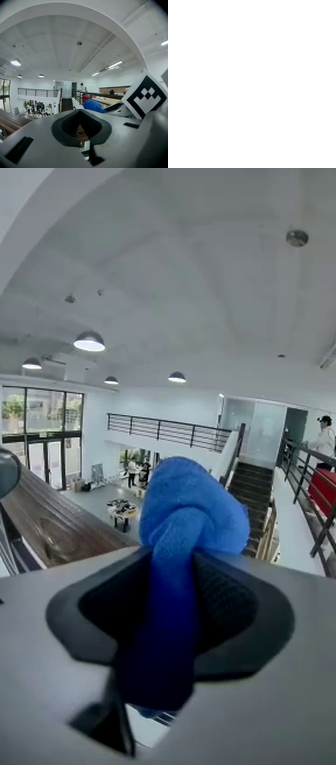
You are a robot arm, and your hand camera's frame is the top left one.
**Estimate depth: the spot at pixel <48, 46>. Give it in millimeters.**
About 2138 millimeters.

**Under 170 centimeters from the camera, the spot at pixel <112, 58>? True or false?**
False.

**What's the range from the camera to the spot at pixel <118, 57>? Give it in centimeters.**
About 303.8 centimeters.

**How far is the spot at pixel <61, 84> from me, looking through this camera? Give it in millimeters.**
About 7298 millimeters.

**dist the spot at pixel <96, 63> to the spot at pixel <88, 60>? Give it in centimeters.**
About 104.1 centimeters.

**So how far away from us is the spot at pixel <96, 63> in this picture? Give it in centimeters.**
About 435.4 centimeters.

